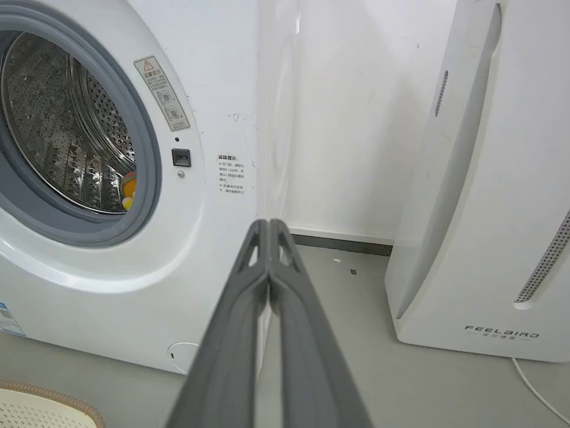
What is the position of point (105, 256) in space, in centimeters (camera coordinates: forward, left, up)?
(46.1, 29.5, -7.0)

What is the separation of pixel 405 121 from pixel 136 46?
0.679m

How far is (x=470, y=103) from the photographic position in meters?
0.450

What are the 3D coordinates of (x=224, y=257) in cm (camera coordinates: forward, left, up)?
(39.9, 8.3, -5.9)

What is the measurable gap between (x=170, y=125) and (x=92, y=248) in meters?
0.273

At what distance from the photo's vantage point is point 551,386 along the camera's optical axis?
633mm

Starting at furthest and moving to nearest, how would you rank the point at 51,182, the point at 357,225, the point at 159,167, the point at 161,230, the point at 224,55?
the point at 357,225 > the point at 51,182 > the point at 161,230 > the point at 159,167 > the point at 224,55

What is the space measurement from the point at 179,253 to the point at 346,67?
2.014ft

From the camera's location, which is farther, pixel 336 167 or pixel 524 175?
pixel 336 167

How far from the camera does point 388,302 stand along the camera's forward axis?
0.775m

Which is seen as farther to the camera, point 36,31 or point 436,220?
point 436,220

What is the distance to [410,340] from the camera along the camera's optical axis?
0.689 metres

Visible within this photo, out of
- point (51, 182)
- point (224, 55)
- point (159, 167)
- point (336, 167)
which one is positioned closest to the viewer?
point (224, 55)

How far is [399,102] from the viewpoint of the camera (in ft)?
2.503

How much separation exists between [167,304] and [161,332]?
0.084 m

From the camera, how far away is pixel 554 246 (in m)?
0.500

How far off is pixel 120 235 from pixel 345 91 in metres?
0.633

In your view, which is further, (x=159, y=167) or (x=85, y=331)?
(x=85, y=331)

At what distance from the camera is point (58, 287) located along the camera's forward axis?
0.487 meters

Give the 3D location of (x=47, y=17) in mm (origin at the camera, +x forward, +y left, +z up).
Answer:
(287, 257, 214)

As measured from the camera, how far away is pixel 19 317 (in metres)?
0.568

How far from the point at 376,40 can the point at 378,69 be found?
6.5 centimetres

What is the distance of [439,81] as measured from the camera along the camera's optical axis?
1.857 feet
